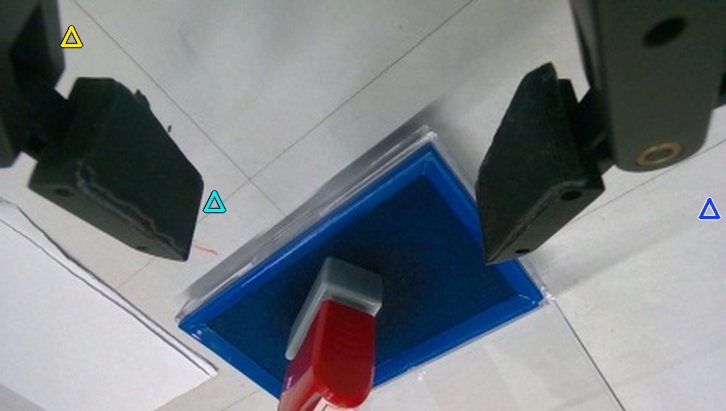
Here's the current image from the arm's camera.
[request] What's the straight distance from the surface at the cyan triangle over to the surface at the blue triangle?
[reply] about 194 millimeters
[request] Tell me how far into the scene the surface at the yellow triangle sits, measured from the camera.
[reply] about 123 millimeters
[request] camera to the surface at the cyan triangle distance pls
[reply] about 150 millimeters
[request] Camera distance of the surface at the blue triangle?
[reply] about 143 millimeters
